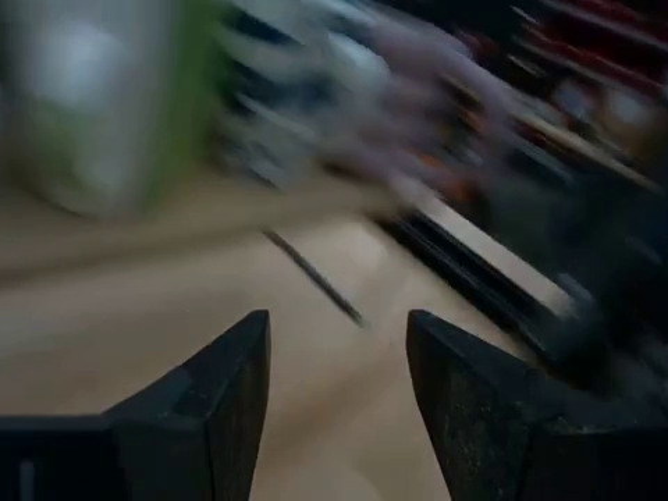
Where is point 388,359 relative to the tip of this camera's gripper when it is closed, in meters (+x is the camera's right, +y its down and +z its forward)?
(0.047, 0.080, 0.308)

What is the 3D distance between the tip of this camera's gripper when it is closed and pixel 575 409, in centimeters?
5.6

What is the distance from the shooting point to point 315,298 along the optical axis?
450mm

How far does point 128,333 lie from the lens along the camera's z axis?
334 mm

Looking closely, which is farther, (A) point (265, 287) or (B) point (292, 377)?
(A) point (265, 287)

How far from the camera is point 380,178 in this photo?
343 mm

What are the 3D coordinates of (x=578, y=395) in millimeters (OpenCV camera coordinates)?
(35, 21, 67)

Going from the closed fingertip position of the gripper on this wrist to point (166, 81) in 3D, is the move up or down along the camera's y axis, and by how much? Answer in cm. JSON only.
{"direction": "up", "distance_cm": 8.6}

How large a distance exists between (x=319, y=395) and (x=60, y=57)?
28.6 centimetres

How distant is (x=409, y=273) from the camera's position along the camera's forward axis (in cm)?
55.2

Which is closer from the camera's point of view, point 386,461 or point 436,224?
point 386,461

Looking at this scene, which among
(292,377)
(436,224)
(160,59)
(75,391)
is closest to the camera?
(160,59)

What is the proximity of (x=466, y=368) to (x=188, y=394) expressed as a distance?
0.045 meters

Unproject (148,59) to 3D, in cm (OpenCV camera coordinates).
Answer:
(-6.8, -7.0, 16.0)

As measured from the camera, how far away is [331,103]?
9.25 inches

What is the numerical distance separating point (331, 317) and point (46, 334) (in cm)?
24.0

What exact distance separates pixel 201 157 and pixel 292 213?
7.0cm

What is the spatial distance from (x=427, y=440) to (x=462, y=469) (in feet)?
1.007

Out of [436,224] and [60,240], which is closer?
[60,240]

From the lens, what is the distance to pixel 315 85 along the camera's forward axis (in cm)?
24.4

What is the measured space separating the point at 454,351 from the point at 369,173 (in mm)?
261

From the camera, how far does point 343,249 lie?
1.775 ft

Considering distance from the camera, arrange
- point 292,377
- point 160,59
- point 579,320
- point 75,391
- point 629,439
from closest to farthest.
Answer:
point 629,439 → point 160,59 → point 75,391 → point 292,377 → point 579,320

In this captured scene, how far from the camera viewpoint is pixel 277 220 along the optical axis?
0.263 metres

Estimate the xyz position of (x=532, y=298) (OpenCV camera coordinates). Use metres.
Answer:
(0.245, 0.060, 0.576)

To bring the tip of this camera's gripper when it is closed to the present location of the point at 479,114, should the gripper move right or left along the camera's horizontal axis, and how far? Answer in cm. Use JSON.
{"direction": "right", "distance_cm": 9.3}

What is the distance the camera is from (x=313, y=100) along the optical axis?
25.0 cm
